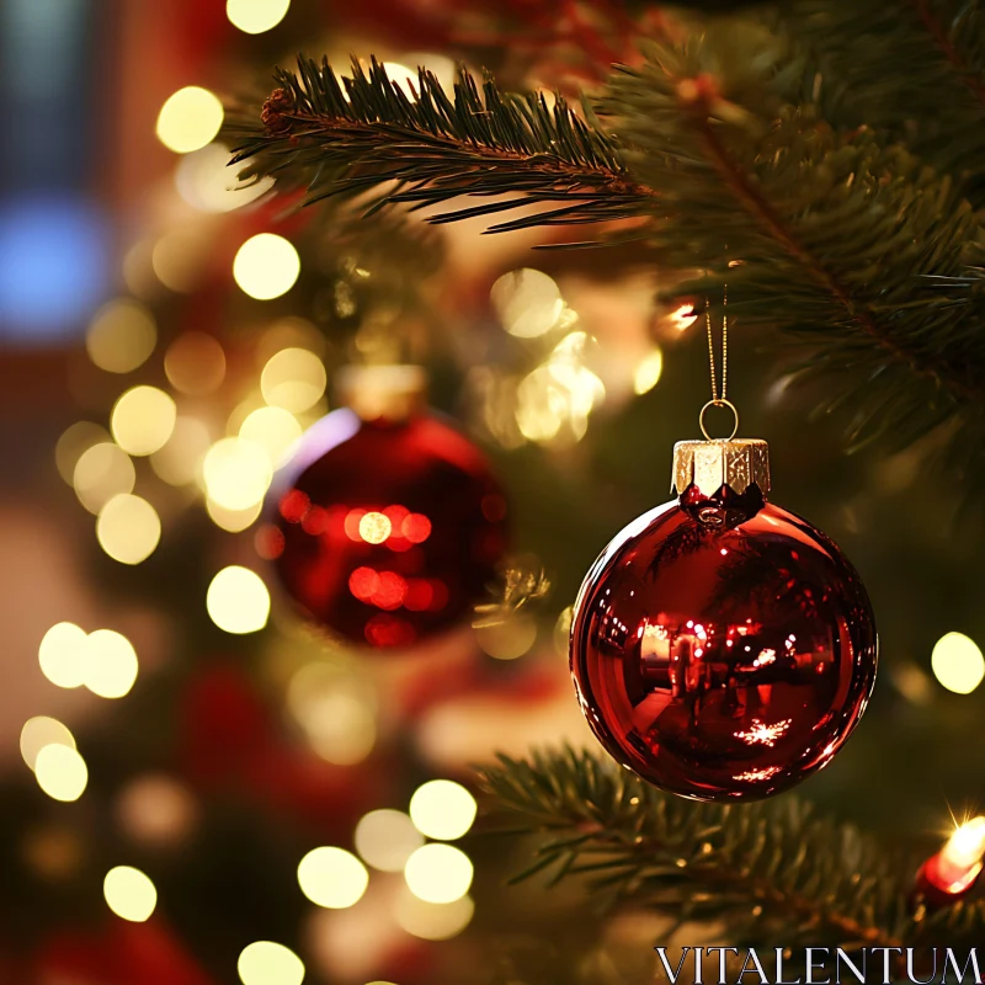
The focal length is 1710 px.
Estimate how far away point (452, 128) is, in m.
0.312
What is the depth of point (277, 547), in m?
0.502
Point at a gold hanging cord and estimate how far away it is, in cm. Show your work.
Position in the image: (724, 369)
Endpoints: (719, 440), (725, 288)
Apparent size = sqrt((725 - 719)^2 + (440 - 288)^2) = 152 px
True size ≈ 3.4 cm
Distance = focal length * true size / apparent size = 1710 * 3.4 / 152 = 38.2 cm
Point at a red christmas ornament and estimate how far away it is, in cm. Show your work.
Position in the image: (722, 637)
Endpoints: (714, 442), (729, 799)
Apparent size = sqrt((729 - 714)^2 + (799 - 442)^2) = 357 px
True size ≈ 7.0 cm
Distance = focal length * true size / apparent size = 1710 * 7.0 / 357 = 33.5 cm
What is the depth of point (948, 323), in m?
0.316
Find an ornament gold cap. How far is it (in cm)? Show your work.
Position in the image: (720, 466)
Endpoints: (674, 467), (768, 463)
Apparent size = sqrt((768 - 674)^2 + (467 - 463)^2) = 94 px
True size ≈ 1.9 cm
Distance = focal length * true size / apparent size = 1710 * 1.9 / 94 = 34.6 cm
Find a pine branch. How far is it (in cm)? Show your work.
Position in the image: (437, 145)
Endpoints: (241, 120), (648, 190)
Apparent size = sqrt((648 - 241)^2 + (190 - 120)^2) = 413 px
True size ≈ 7.5 cm
Distance = focal length * true size / apparent size = 1710 * 7.5 / 413 = 31.1 cm
